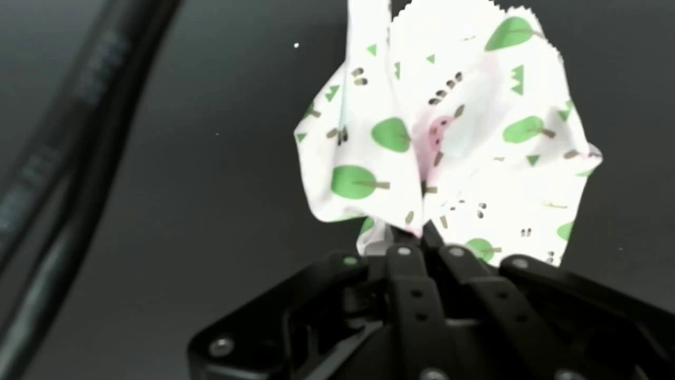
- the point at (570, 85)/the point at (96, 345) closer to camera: The point at (570, 85).
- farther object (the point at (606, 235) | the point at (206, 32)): The point at (606, 235).
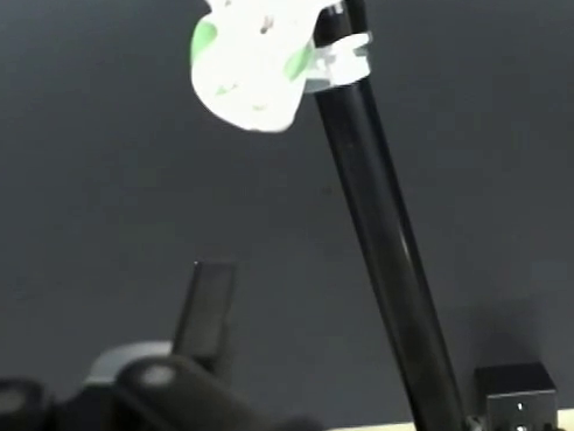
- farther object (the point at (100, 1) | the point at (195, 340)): The point at (100, 1).
